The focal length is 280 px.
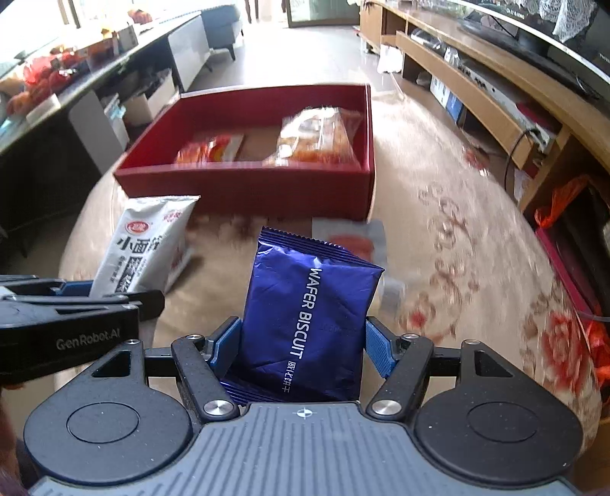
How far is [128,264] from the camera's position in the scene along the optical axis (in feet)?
0.53

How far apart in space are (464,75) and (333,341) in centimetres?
59.4

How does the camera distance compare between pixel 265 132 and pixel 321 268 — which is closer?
pixel 321 268

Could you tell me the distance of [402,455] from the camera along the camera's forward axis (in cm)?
4.1

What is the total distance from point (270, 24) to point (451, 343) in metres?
2.98

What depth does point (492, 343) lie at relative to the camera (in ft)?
0.65

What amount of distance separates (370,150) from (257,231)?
0.13 meters

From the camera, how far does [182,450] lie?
1.61 inches

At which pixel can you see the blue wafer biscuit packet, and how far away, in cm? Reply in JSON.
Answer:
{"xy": [309, 324], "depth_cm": 12.8}

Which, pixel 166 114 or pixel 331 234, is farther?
pixel 166 114

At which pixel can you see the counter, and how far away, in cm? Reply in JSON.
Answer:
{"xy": [476, 244], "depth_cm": 24.7}

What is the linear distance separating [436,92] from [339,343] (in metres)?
0.87

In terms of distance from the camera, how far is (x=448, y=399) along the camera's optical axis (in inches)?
2.17

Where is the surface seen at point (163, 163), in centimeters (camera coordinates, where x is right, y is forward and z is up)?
(-18.9, 33.1, 12.6)

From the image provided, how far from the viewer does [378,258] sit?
240mm

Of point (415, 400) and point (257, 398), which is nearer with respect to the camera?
point (415, 400)

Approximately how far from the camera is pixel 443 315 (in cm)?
21.6

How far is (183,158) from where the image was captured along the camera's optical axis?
0.30 metres

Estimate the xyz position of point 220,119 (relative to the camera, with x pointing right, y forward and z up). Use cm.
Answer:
(-12.3, 36.6, 20.0)
